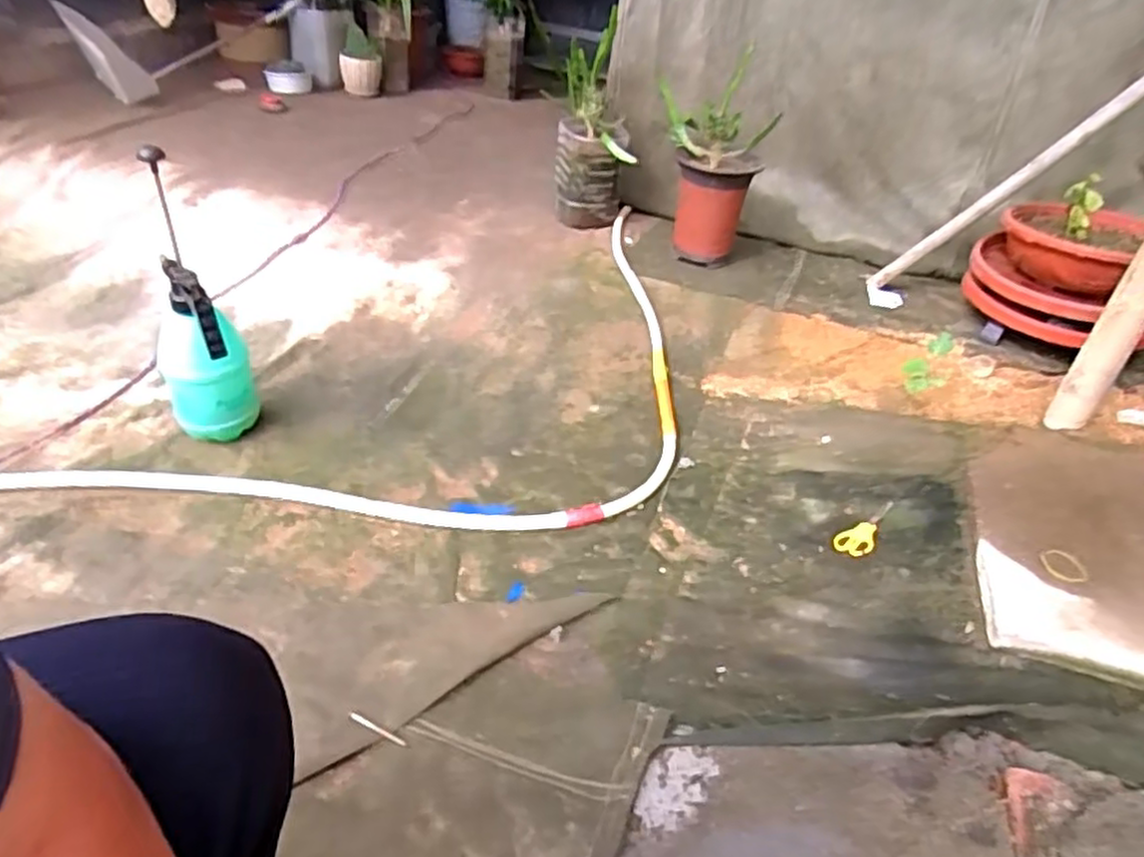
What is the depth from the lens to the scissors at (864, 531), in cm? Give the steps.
Edge pixels: (831, 543), (894, 503)
Physical size across the view ~ 10.4 cm
Size in pixels = sqrt((894 - 831)**2 + (543 - 503)**2) = 75 px
Focal length ~ 720 px
Distance from the camera = focal length * physical size / size in pixels = 720 * 10.4 / 75 = 99.8 cm
